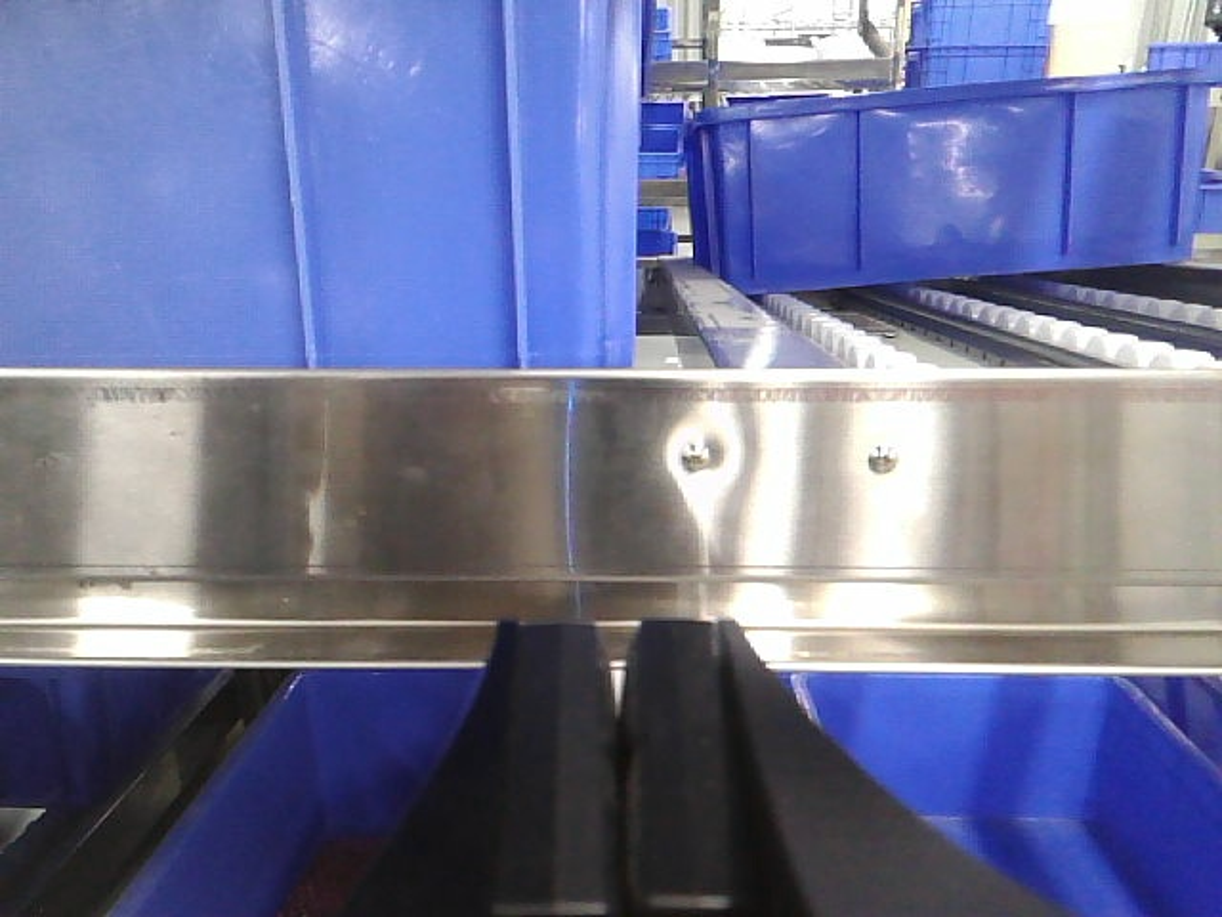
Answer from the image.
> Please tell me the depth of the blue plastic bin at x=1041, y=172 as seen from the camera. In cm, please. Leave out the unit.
85.6
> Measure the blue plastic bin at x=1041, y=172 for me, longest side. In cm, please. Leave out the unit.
45.7
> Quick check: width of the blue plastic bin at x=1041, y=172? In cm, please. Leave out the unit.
16.5
